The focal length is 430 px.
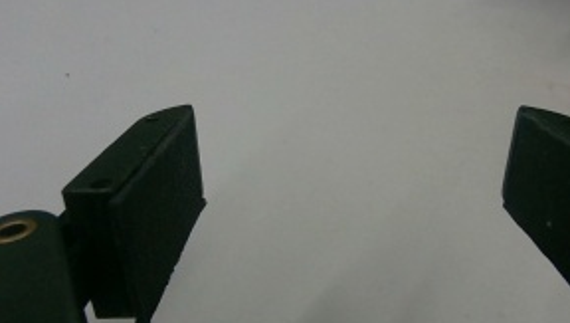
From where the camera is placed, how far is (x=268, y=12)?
28.1cm

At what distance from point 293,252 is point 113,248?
0.09m

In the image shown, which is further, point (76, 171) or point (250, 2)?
point (250, 2)

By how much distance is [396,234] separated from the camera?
0.16 m

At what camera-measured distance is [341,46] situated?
0.835ft

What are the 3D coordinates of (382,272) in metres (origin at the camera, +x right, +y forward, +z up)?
(0.035, 0.150, -0.039)

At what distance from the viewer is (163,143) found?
0.09 m

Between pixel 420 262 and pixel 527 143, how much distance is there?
0.240 ft

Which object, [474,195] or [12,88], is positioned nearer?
[474,195]

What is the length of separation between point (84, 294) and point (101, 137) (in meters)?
0.13

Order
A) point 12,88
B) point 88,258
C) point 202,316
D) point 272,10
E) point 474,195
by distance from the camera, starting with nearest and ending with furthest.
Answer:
point 88,258
point 202,316
point 474,195
point 12,88
point 272,10

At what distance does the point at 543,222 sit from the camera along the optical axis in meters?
0.09

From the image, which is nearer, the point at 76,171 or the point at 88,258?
the point at 88,258

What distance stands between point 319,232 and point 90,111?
12.2 cm

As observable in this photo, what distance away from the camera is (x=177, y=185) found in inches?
3.74

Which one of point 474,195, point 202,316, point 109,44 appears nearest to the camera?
point 202,316

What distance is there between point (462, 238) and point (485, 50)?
5.98 inches

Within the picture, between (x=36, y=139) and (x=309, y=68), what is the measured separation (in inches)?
5.29

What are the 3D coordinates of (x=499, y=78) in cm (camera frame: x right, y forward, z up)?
(12.4, 23.7, 4.8)

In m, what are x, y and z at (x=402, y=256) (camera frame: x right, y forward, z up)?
(0.043, 0.154, -0.035)

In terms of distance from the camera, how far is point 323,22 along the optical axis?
27.4 centimetres

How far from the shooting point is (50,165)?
0.595 feet

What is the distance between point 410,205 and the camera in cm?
17.1
